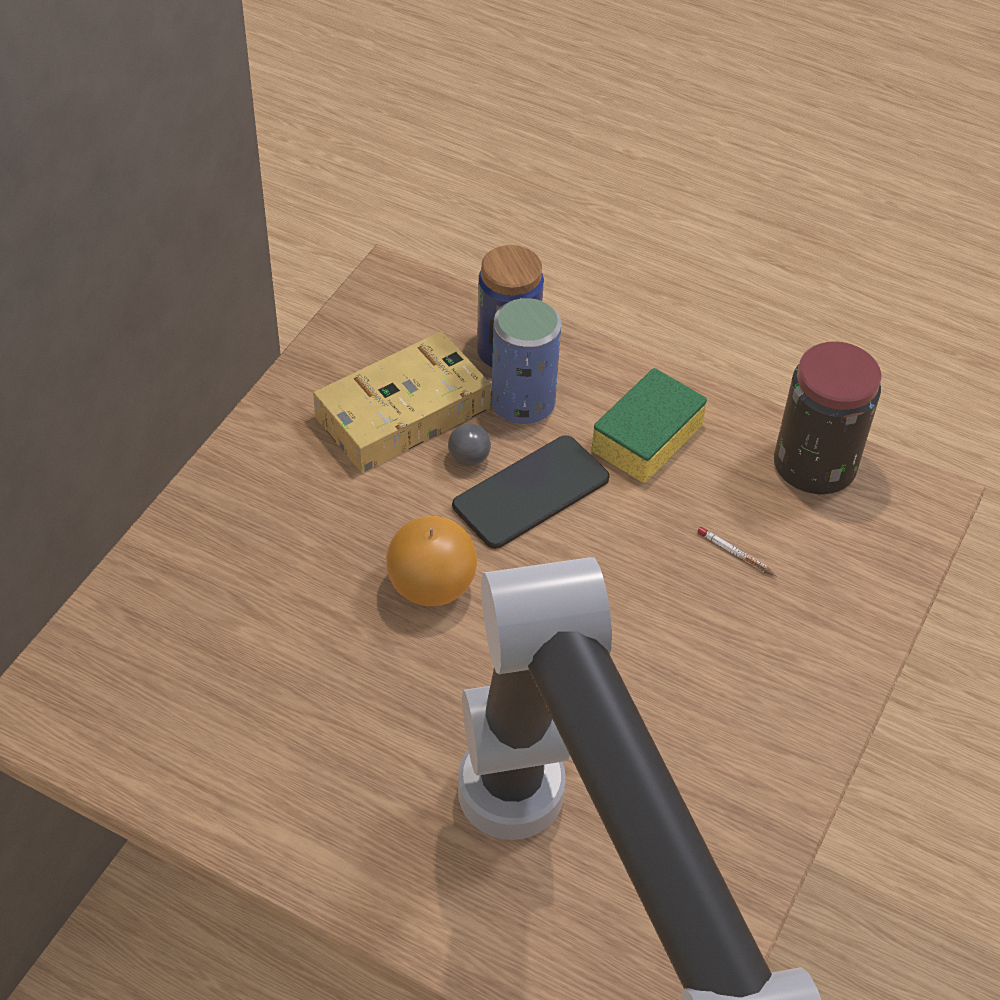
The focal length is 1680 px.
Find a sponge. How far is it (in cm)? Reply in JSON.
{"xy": [648, 425], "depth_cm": 166.0}
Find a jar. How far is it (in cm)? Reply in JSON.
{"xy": [827, 417], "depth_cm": 157.0}
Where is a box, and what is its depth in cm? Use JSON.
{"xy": [401, 401], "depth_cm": 167.3}
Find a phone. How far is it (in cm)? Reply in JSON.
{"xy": [530, 491], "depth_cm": 164.6}
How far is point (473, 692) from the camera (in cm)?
134.2
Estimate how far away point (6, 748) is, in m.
1.46
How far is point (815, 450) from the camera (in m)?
1.61
